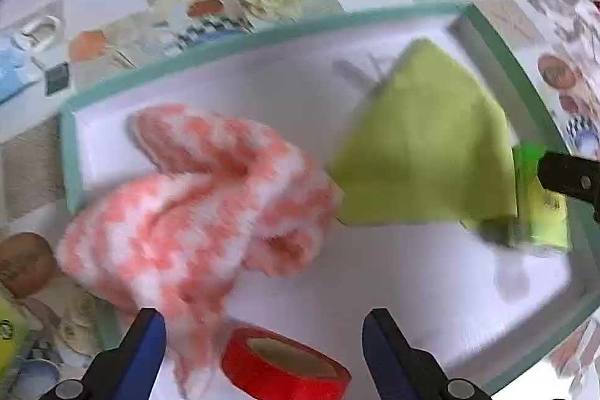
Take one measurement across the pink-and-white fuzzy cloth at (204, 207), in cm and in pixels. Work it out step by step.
Physical span ~ 9.8 cm
Opposite edges: (121, 308), (270, 129)
Apparent span = sqrt((270 - 121)**2 + (308 - 129)**2) = 233 px
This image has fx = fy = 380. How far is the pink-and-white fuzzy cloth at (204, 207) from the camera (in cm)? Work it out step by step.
Distance from the camera = focal length * physical span / apparent span = 380 * 9.8 / 233 = 16.0 cm
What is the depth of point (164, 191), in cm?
16.5
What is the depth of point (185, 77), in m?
0.211
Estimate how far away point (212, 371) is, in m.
0.147
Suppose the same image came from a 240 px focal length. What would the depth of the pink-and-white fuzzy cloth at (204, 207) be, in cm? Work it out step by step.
Distance from the camera = focal length * physical span / apparent span = 240 * 9.8 / 233 = 10.1 cm
